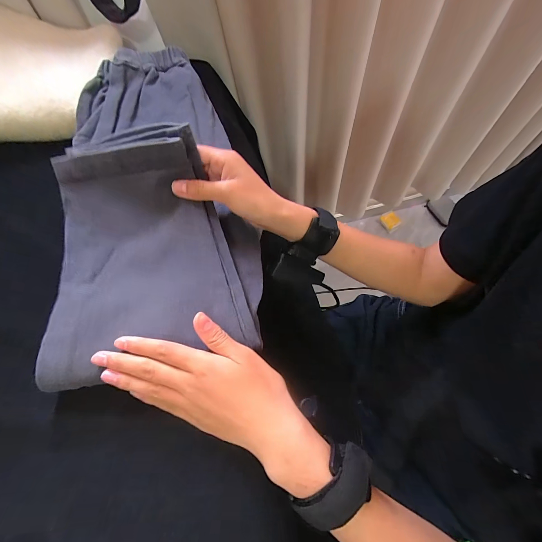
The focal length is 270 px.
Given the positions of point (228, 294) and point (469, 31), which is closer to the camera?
point (228, 294)

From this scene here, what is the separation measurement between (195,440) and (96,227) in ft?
0.71

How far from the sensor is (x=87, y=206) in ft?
0.86

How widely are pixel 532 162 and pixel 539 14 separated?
1.860ft

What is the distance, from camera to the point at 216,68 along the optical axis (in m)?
0.49

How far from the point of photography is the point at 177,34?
0.43 meters

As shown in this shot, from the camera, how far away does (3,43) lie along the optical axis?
379 millimetres

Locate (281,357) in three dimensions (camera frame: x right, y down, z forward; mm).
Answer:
(14, 123, 386)

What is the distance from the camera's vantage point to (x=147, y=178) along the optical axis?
0.26m

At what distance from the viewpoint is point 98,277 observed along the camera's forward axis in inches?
9.90

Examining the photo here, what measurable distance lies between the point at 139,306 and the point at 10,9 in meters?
0.50

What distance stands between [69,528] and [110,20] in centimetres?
66.8

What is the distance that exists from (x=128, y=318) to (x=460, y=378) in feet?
1.12

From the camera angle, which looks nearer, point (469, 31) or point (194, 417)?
point (194, 417)

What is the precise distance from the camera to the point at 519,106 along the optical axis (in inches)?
27.40

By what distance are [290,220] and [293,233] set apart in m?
0.02

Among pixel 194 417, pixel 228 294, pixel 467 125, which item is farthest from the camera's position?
pixel 467 125

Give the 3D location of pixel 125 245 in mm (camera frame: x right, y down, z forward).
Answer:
(-140, -25, 261)

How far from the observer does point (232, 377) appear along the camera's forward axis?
0.20 metres

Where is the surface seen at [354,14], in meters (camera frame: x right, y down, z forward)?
(0.174, -0.530, 0.561)

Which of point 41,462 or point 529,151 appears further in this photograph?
point 529,151

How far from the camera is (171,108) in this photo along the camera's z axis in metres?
0.36

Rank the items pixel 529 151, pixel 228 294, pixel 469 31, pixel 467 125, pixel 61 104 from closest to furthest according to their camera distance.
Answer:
1. pixel 228 294
2. pixel 61 104
3. pixel 469 31
4. pixel 467 125
5. pixel 529 151
